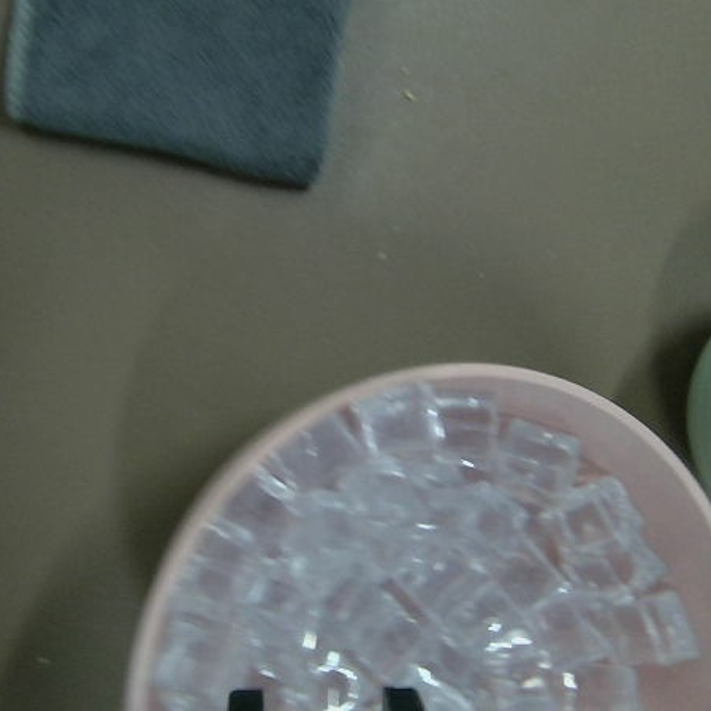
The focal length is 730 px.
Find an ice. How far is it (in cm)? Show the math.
Pixel: (534, 458)
Opposite edges: (495, 452), (574, 477)
Size in pixels = sqrt((574 - 495)^2 + (477 - 452)^2) = 83 px
Actual size ≈ 3.0 cm
Depth = focal length * actual size / size in pixels = 730 * 3.0 / 83 = 26.4 cm
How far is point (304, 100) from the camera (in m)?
0.290
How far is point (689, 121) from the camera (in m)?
0.343
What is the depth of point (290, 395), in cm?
30.4
